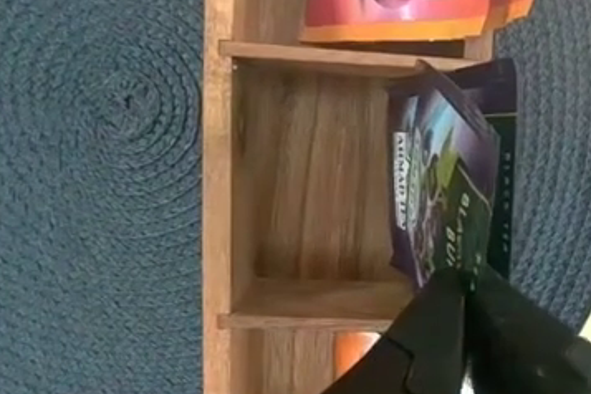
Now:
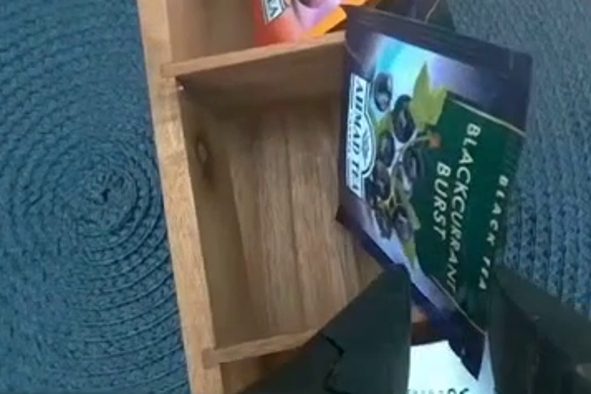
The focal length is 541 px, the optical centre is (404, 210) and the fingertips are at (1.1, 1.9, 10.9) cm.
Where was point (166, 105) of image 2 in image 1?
[218, 83]
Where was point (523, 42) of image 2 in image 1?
[566, 60]
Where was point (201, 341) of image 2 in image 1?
[218, 306]
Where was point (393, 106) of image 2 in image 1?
[429, 163]
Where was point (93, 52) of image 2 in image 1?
out of view
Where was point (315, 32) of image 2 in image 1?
[376, 31]
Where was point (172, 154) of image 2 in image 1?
[217, 137]
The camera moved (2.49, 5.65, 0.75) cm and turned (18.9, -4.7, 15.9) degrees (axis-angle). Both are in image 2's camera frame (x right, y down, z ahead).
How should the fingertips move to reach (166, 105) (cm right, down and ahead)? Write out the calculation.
Same point in image 1: (218, 83)
Lens distortion: small
With the camera's turn undone = (218, 83) rotated by (-18.9, 4.7, -15.9) degrees = (265, 311)
Parallax in y = 311 - 105 = 206 px
Pixels from centre = 311 - 210 = 101 px
Depth = (focal length · move down - pixels from centre · move ahead) / parallax = (541 · 5.65 - 101 · 0.75) / 206 = (3056.65 - 75.75) / 206 = 2980.9 / 206 = 14.5 cm
Right of the camera = (x - centre x) · depth / focal length = (166 - 404) · 14.5 / 541 = -6.4 cm
Down from the camera = (y - centre y) · depth / focal length = (105 - 210) · 14.5 / 541 = -2.8 cm
From the fingertips = (right, down, depth) - fingertips = (-6.4, -2.8, 14.5) - (1.1, 1.9, 10.9) = (-7.5, -4.7, 3.6) cm
If I closed now, would that point be between the fingertips? no
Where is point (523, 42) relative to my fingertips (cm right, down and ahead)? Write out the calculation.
Same point in image 1: (566, 60)
Lens distortion: small
With the camera's turn undone = (566, 60) rotated by (-18.9, 4.7, -15.9) degrees = (584, 195)
Parallax in y = 195 - 42 = 153 px
Pixels from centre = 195 - 210 = -15 px
Depth = (focal length · move down - pixels from centre · move ahead) / parallax = (541 · 5.65 - (-15) · 0.75) / 153 = (3056.65 - (-11.25)) / 153 = 3067.9 / 153 = 20.1 cm
Right of the camera = (x - centre x) · depth / focal length = (523 - 404) · 20.1 / 541 = 4.4 cm
Down from the camera = (y - centre y) · depth / focal length = (42 - 210) · 20.1 / 541 = -6.2 cm
From the fingertips = (right, down, depth) - fingertips = (4.4, -6.2, 20.1) - (1.1, 1.9, 10.9) = (3.3, -8.1, 9.2) cm
If I closed now, would that point be between the fingertips? no
